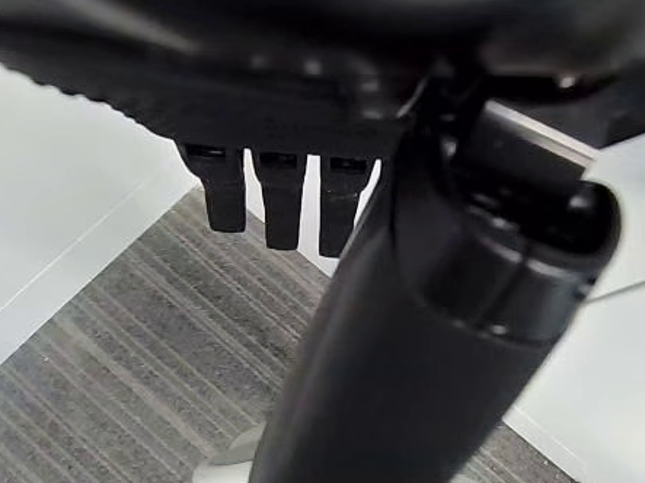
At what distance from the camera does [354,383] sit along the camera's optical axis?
6.0 cm

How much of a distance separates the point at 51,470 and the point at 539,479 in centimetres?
64.6

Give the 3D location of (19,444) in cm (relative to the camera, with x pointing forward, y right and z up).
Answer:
(58.4, -38.4, -25.9)

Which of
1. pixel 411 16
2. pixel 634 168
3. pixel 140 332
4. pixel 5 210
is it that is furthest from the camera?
pixel 140 332

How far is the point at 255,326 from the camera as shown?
640mm

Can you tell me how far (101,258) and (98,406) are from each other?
0.201m

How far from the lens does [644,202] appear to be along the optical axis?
0.565 feet

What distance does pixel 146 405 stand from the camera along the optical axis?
0.598m

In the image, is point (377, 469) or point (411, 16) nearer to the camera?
point (411, 16)

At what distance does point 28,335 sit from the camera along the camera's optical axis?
0.619 meters

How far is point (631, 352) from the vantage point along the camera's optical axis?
282mm

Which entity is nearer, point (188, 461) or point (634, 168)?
point (634, 168)

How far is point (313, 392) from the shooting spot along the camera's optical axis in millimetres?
64

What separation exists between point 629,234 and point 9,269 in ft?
2.075

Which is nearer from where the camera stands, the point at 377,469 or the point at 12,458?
the point at 377,469

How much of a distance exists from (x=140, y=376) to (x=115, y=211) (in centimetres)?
23.1

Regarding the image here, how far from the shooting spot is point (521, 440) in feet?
2.010

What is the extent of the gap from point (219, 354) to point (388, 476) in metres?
0.594

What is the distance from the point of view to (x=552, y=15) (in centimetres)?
4.5

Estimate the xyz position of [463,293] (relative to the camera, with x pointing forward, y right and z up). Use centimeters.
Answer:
(5.1, 1.6, -0.6)

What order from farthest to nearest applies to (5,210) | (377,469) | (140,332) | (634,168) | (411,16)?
(140,332)
(5,210)
(634,168)
(377,469)
(411,16)

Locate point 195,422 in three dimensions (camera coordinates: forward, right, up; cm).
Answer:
(59.3, -16.7, -24.0)

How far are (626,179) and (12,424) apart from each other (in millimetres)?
716
